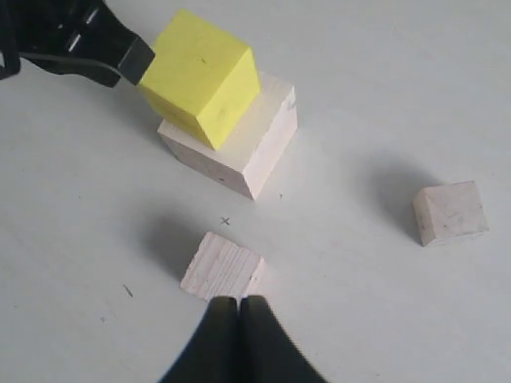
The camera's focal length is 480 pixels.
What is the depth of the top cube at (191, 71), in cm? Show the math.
True span ≈ 7.8 cm
Endpoints: (153, 46), (246, 108)
Span in the image = √((246 − 153)² + (108 − 46)²) = 112 px
Distance = focal length × true span ÷ span in the image = 480 × 7.8 ÷ 112 = 33.4 cm
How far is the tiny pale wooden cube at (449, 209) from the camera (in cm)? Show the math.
True span ≈ 4.2 cm
Endpoints: (445, 186), (455, 240)
Span in the image = √((455 − 445)² + (240 − 186)²) = 55 px
Distance = focal length × true span ÷ span in the image = 480 × 4.2 ÷ 55 = 36.7 cm
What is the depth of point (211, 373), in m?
0.080
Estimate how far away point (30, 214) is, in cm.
46.5
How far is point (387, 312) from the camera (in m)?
0.387
